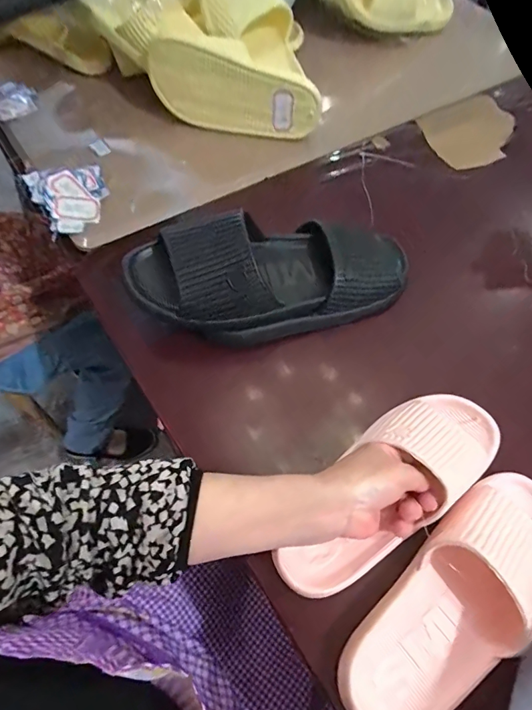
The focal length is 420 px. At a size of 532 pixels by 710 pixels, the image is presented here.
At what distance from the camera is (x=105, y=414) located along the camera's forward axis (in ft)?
3.444

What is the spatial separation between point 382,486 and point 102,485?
215 millimetres

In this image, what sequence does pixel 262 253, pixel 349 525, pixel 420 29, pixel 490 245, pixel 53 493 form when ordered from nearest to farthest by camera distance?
pixel 53 493 → pixel 349 525 → pixel 262 253 → pixel 490 245 → pixel 420 29

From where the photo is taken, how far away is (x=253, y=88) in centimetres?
62.6

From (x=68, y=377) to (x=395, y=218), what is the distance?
3.487 feet

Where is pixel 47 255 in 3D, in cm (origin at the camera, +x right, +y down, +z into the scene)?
(-48.9, -21.8, 98.4)

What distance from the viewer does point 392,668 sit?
308 millimetres

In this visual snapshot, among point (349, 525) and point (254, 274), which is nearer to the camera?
point (349, 525)

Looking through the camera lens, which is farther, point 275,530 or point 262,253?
point 262,253

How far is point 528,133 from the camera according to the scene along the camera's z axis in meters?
0.738

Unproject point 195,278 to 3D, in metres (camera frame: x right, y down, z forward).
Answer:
(-0.072, -0.076, 0.444)

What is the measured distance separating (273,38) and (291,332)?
507mm

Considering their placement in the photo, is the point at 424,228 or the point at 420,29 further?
the point at 420,29

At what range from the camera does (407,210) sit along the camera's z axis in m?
0.631

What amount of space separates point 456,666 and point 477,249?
0.513m

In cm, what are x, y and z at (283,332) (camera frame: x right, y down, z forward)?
(2.0, -2.3, 49.4)

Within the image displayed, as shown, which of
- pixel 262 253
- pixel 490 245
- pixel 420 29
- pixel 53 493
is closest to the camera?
pixel 53 493

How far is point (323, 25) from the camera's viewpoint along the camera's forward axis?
84.3cm

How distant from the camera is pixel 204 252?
44.6 cm

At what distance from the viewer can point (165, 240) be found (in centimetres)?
45.8

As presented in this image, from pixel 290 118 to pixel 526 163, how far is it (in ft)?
1.228

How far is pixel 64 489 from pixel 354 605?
0.262 meters

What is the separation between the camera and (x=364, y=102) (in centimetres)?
90.7
